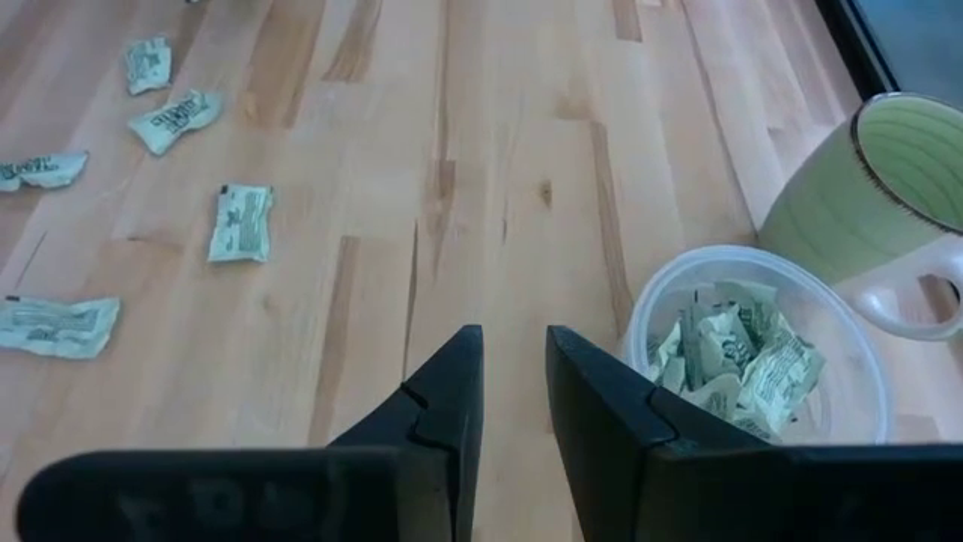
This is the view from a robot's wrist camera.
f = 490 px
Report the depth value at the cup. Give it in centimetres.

about 23.3 cm

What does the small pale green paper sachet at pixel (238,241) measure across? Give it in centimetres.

about 2.9 cm

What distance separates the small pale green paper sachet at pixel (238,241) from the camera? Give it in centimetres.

about 28.4 cm

